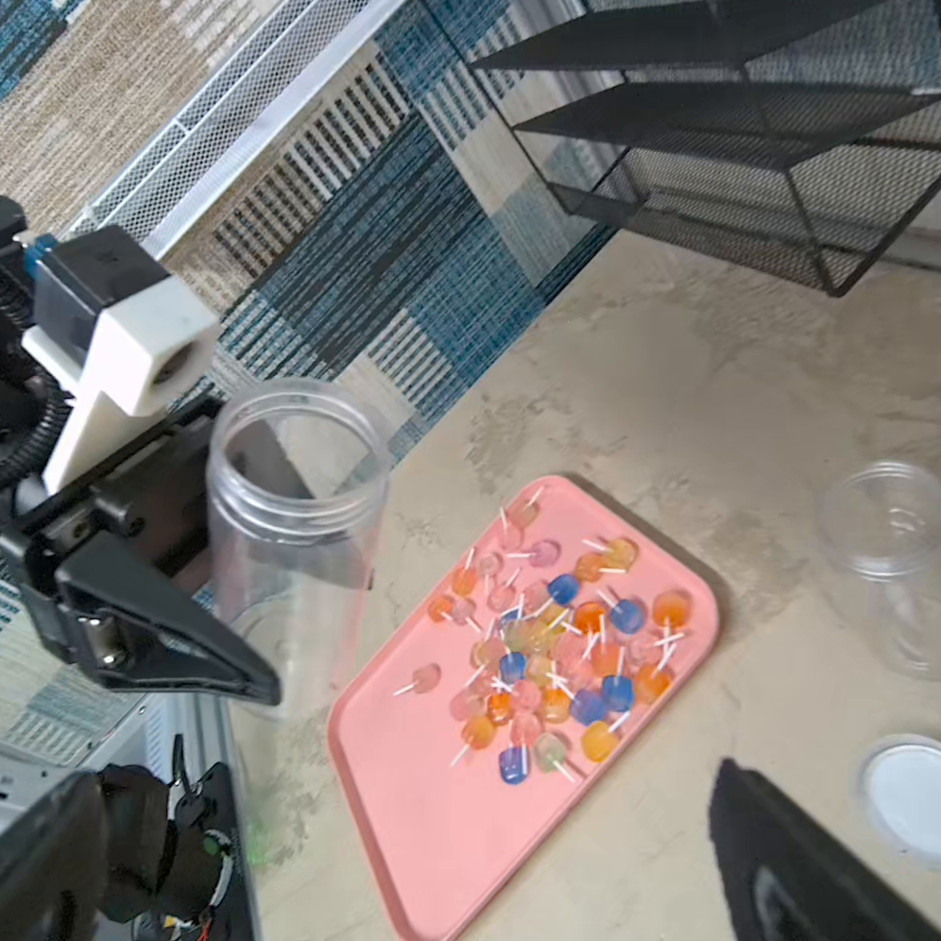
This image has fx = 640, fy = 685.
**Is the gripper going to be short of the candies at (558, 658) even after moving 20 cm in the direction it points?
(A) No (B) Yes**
B

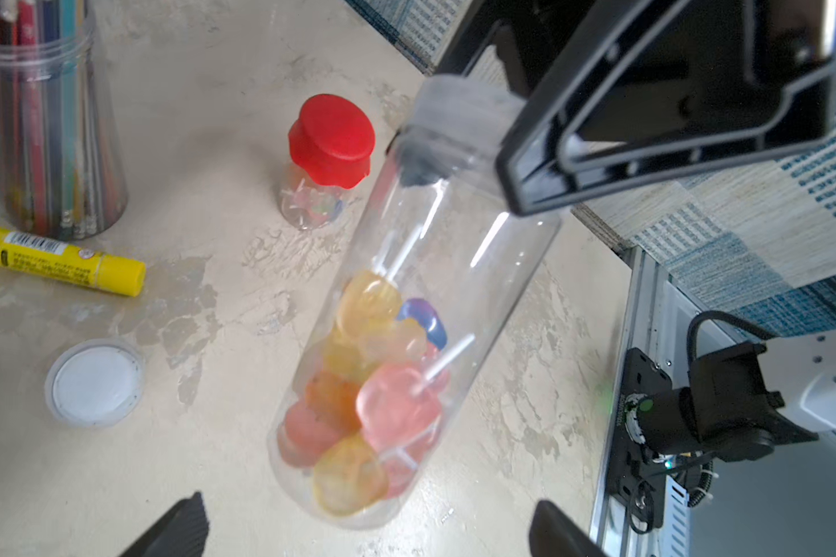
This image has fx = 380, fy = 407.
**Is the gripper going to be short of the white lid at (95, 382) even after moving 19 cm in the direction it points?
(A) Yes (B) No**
B

